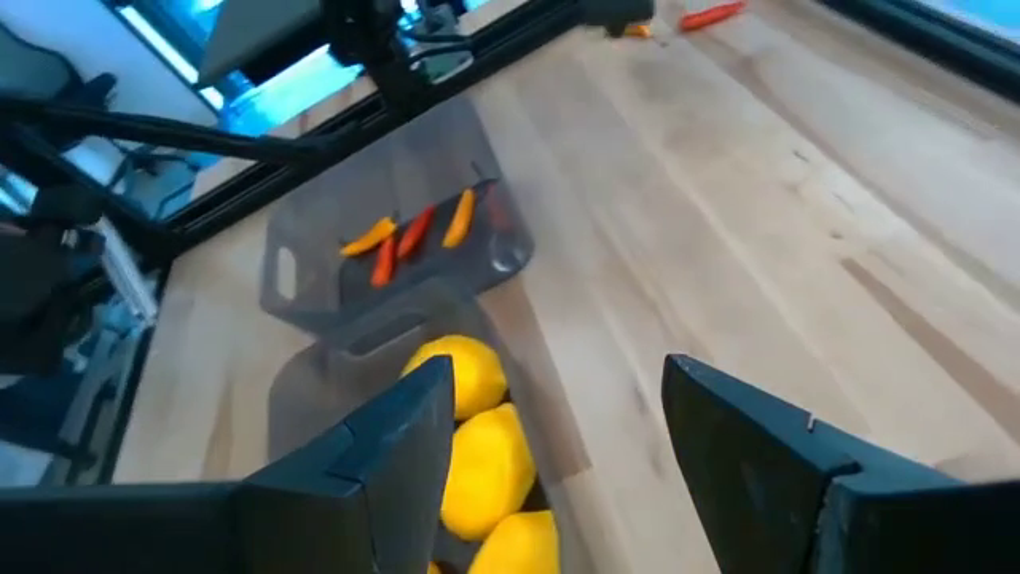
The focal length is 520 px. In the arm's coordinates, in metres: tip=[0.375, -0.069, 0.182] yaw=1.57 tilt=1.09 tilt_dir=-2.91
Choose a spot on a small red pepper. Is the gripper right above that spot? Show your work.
Small red pepper: pixel (416, 231)
Where the gripper would land: (701, 560)
Offset right in the image ~ -0.183 m
Offset up in the image ~ 0.269 m
Image right, in the arm's axes = (cos(yaw), sin(yaw)) = (cos(1.57), sin(1.57)) = (0.001, 1.000)
Image up, in the arm's axes = (-sin(yaw), cos(yaw)) = (-1.000, 0.001)
Move = offset right * image right + offset up * image up = -0.183 * (0.001, 1.000) + 0.269 * (-1.000, 0.001) = (-0.269, -0.183) m
Goal = tip + move = (0.375, -0.069) + (-0.269, -0.183) = (0.106, -0.252) m
Length of the move = sqrt((-0.269)**2 + (-0.183)**2) = 0.325 m
Lined up (within 0.02 m)? 0.325 >= 0.02, so no
